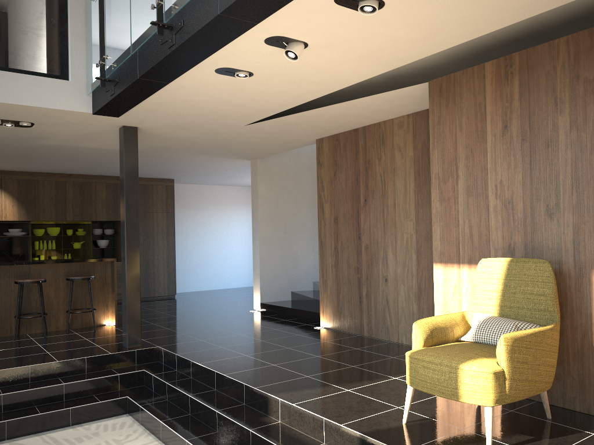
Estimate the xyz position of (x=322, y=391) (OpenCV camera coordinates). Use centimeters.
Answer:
(21, 135, 427)

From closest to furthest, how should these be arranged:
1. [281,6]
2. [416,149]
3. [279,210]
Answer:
1. [281,6]
2. [416,149]
3. [279,210]

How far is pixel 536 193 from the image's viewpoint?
3.89 meters

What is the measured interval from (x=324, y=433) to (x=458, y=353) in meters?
1.12

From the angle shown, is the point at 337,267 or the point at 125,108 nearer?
the point at 125,108

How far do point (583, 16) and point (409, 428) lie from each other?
11.4 feet

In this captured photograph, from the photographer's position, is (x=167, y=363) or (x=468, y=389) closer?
(x=468, y=389)

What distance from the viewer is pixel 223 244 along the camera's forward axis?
43.9 feet

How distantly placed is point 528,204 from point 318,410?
2230 mm

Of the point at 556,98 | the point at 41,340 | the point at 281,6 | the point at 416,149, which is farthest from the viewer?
the point at 41,340

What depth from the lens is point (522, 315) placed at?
3627 mm

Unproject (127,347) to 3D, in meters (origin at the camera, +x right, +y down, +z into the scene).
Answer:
(-2.04, 1.42, 6.18)

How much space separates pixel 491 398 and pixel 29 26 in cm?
2348

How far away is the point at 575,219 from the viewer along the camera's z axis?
3653 mm

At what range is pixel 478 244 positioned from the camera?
430cm

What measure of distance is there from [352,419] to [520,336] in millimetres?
1281

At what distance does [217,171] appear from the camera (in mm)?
10665

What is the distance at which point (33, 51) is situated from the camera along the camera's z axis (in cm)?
2224

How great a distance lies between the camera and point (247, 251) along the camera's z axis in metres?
13.8

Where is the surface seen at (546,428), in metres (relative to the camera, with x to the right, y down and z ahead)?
(1.63, 1.30, 3.36)

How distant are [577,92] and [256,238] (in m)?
6.25

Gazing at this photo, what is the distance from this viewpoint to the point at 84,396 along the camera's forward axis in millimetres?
5483

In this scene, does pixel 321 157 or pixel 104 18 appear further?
pixel 321 157
